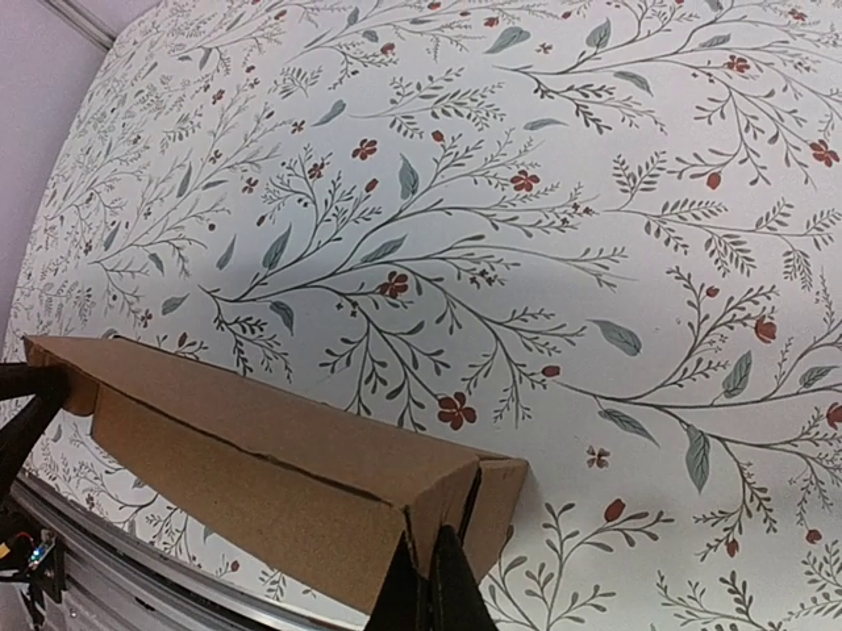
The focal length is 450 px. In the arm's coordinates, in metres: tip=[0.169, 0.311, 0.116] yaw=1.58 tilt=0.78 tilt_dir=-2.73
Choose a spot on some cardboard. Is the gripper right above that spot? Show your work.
Cardboard: pixel (272, 450)
Spot straight below the gripper: (506, 492)
Gap right in the image ≈ -0.031 m
Gap up in the image ≈ 0.021 m
Image right, in the arm's axes = (cos(yaw), sin(yaw)) = (cos(1.58), sin(1.58)) = (-0.009, 1.000)
Image up, in the arm's axes = (-sin(yaw), cos(yaw)) = (-1.000, -0.009)
Move = gap right × image right + gap up × image up = -0.031 × (-0.009, 1.000) + 0.021 × (-1.000, -0.009) = (-0.021, -0.031) m
Target = tip + move = (0.169, 0.311) + (-0.021, -0.031) = (0.148, 0.280) m
Distance to move = √((-0.021)² + (-0.031)²) = 0.037 m
Lined up (within 0.02 m)? 0.037 ≥ 0.02, so no
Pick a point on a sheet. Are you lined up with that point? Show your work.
Sheet: pixel (533, 229)
Spot straight below the gripper: (506, 492)
Gap right in the image ≈ 0.017 m
Gap up in the image ≈ 0.124 m
Image right, in the arm's axes = (cos(yaw), sin(yaw)) = (cos(1.58), sin(1.58)) = (-0.009, 1.000)
Image up, in the arm's axes = (-sin(yaw), cos(yaw)) = (-1.000, -0.009)
Move = gap right × image right + gap up × image up = 0.017 × (-0.009, 1.000) + 0.124 × (-1.000, -0.009) = (-0.124, 0.016) m
Target = tip + move = (0.169, 0.311) + (-0.124, 0.016) = (0.045, 0.327) m
Distance to move = √((-0.124)² + 0.016²) = 0.125 m
Lined up (within 0.02 m)? 0.125 ≥ 0.02, so no
